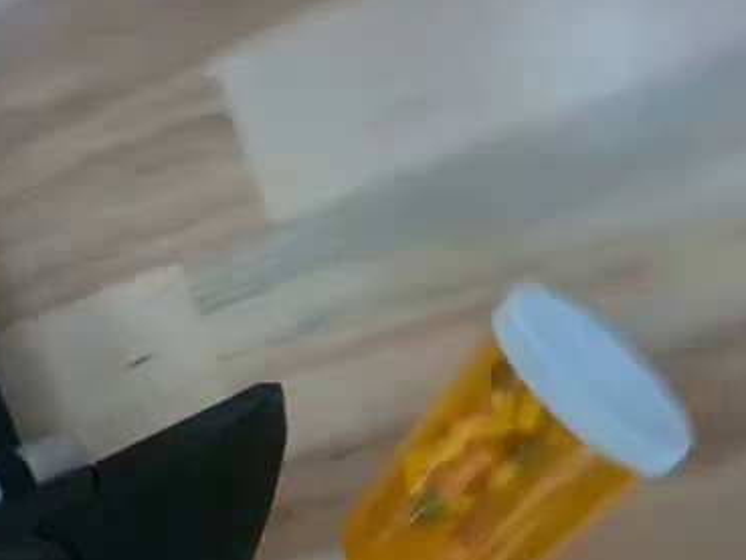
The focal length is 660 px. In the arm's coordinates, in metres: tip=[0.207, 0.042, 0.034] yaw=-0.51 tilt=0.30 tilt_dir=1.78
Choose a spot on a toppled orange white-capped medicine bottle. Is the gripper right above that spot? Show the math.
Toppled orange white-capped medicine bottle: at (500, 457)
Going straight down, the gripper lands at: (530, 398)
Error right in the image ≈ -0.006 m
Error up in the image ≈ -0.015 m
Image right, in the arm's axes = (cos(yaw), sin(yaw)) = (cos(-0.51), sin(-0.51)) = (0.873, -0.488)
Image up, in the arm's axes = (-sin(yaw), cos(yaw)) = (0.488, 0.873)
Move = error right · image right + error up · image up = -0.006 · (0.873, -0.488) + (-0.015) · (0.488, 0.873) = (-0.013, -0.010) m
Target = tip + move = (0.207, 0.042) + (-0.013, -0.010) = (0.194, 0.032) m
Length of the move = √((-0.013)² + (-0.010)²) = 0.016 m
Lined up (within 0.02 m)? 0.016 < 0.02, so yes
